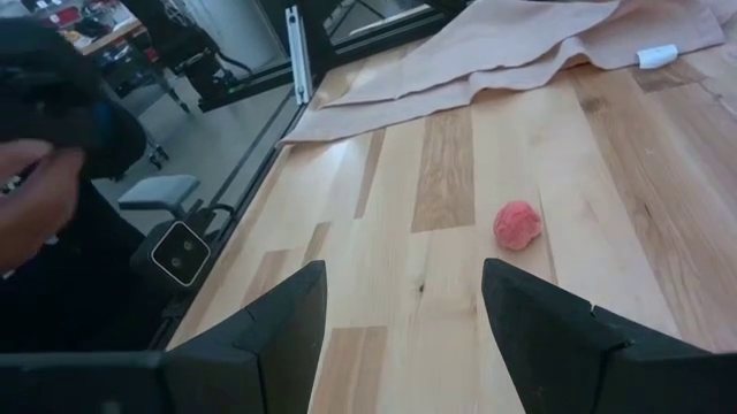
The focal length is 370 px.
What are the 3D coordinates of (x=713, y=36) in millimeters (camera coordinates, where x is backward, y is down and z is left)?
(-297, -138, -276)

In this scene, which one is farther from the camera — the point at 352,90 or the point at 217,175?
the point at 217,175

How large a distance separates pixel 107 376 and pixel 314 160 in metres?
0.380

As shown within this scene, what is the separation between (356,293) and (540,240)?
12.1 cm

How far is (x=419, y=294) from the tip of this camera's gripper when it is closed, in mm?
127

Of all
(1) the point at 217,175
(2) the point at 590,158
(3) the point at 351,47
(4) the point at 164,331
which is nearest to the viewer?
(2) the point at 590,158

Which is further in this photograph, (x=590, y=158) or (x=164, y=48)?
(x=164, y=48)

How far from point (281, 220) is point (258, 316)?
11.19 inches

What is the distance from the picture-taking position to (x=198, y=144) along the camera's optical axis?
3289mm

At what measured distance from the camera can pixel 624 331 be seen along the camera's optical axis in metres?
0.063

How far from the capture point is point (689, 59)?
293 millimetres

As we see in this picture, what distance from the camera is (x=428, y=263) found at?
0.245m

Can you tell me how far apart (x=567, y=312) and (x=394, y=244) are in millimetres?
199

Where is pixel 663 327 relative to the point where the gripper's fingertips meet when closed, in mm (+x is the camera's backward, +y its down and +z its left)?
(-58, 35, -123)

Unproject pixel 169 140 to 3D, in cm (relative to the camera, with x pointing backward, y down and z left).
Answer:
(-366.0, -66.6, 196.7)

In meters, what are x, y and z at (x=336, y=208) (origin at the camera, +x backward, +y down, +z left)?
(-0.328, 0.000, 0.028)

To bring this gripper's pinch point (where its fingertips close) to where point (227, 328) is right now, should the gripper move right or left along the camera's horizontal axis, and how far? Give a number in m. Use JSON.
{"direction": "left", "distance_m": 0.036}

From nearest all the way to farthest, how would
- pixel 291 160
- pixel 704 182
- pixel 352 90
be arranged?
pixel 704 182 → pixel 291 160 → pixel 352 90

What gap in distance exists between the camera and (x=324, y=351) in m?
0.226

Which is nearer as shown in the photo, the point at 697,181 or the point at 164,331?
the point at 697,181

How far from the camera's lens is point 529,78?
1.167ft

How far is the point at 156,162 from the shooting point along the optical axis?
3135 mm

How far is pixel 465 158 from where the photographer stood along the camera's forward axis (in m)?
0.310

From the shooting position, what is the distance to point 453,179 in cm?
29.6

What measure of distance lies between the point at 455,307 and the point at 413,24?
0.491 m

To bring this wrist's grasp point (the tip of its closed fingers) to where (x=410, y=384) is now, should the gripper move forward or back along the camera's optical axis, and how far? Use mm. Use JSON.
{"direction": "forward", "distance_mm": 83}

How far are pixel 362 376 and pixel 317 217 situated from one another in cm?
15.6
